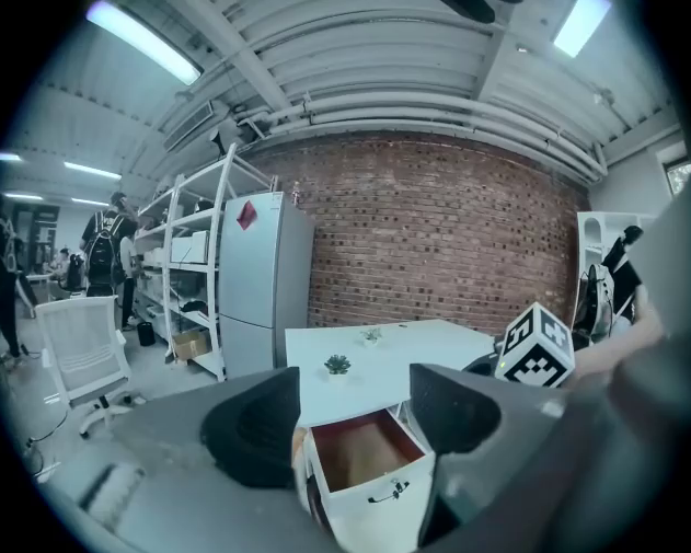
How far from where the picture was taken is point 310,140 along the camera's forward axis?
1.510 meters

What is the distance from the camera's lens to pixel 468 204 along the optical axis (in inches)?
47.44

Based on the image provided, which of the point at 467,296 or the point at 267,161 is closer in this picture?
the point at 467,296

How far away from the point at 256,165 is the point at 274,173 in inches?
13.44

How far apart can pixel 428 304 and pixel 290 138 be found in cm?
229.2

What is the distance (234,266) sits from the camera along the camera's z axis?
1.051 meters

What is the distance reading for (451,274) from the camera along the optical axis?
1.273 metres

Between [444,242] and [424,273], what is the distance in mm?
318

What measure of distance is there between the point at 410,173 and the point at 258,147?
72.04 inches

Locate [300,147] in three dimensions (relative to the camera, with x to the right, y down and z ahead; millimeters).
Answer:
(-498, -1427, 1539)

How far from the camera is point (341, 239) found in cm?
147.8

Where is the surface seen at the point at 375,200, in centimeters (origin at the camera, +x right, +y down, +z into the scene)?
(26.1, -67.7, 139.6)

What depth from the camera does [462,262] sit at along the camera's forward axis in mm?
1245

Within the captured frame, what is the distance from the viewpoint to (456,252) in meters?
1.255

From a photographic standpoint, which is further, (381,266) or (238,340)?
(381,266)

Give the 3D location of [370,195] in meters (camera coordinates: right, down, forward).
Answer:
(0.224, -0.732, 1.401)

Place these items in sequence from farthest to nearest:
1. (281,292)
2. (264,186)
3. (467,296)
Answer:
1. (264,186)
2. (467,296)
3. (281,292)

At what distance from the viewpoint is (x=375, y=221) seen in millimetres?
1405

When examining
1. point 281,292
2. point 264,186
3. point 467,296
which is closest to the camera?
point 281,292

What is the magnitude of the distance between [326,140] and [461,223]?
5.138 feet

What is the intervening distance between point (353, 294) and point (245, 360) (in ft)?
3.402

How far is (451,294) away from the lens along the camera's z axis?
1278 millimetres
